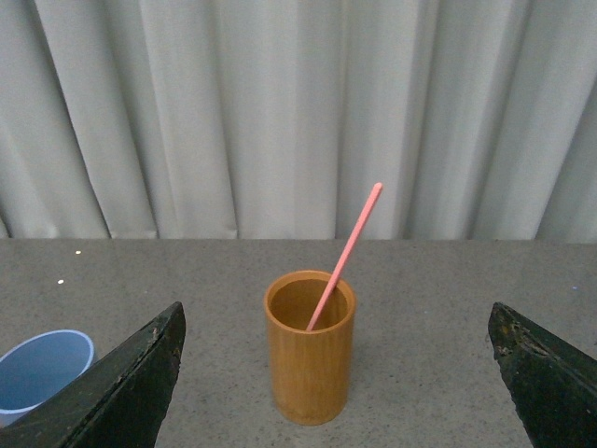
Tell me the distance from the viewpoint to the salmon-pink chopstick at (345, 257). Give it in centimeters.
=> The camera is 33.6 cm from the salmon-pink chopstick at (345, 257).
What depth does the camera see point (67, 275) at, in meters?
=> 0.559 m or so.
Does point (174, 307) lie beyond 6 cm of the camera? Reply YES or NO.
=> YES
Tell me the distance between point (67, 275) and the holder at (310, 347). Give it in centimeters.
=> It's about 44.5 cm.
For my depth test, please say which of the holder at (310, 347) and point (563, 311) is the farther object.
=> Point (563, 311) sits farther back.
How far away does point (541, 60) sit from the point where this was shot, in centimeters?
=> Roughly 52.6 cm from the viewpoint.
